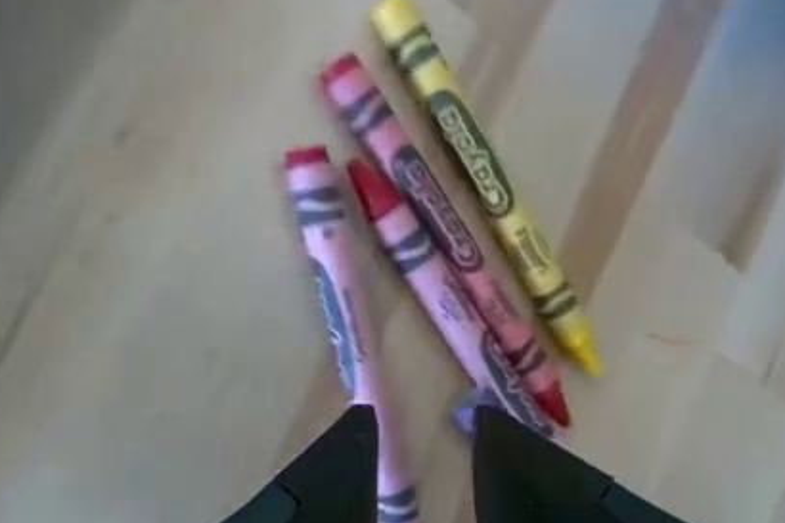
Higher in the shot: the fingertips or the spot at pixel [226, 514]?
The fingertips.

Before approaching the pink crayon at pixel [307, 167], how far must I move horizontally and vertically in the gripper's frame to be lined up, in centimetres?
2 cm to the left / 4 cm up.

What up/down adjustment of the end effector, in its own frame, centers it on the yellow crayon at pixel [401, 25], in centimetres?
7 cm up.

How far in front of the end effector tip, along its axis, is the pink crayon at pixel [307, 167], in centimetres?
2 cm.

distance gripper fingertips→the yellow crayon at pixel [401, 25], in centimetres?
8 cm.

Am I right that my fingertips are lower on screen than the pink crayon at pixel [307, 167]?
Yes.

